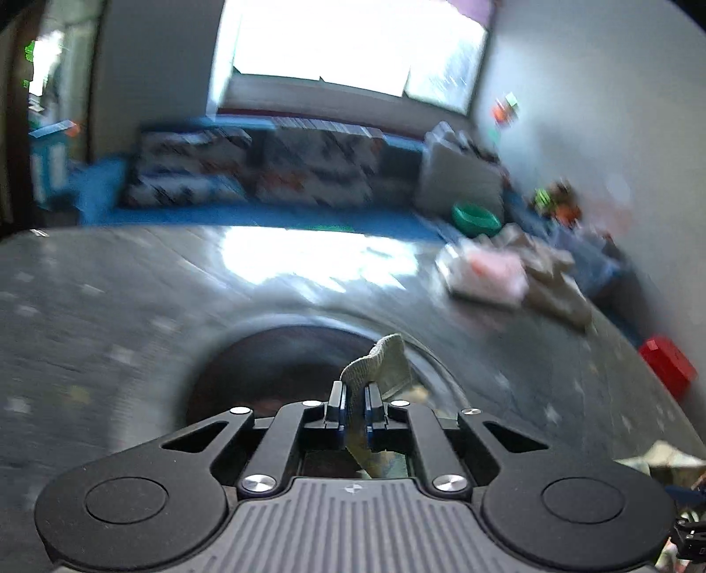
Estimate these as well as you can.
checking depth order, the surface at 176,140 or the surface at 419,356 nearer the camera?

surface at 419,356

depth check: the surface at 623,407 vs the surface at 561,130, which is farther

surface at 561,130

Identify whichever of the surface at 288,42 and the surface at 495,331 lies farther from the camera.

surface at 288,42

Range to the surface at 227,511? Report lengths in inches. Digits only.

2.0

